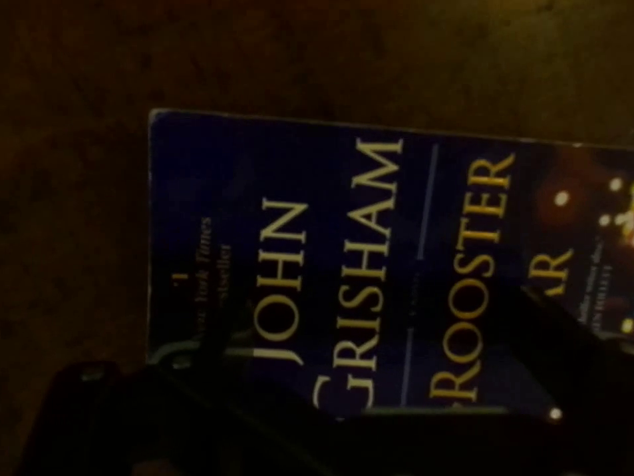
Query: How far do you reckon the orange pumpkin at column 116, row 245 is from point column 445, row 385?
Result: I don't see any orange pumpkin in this image.
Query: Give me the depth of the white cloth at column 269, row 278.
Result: This image doesn't seem to have a white cloth in it.
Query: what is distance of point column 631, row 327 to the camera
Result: The distance between the lens and point column 631, row 327 is 181 mm.
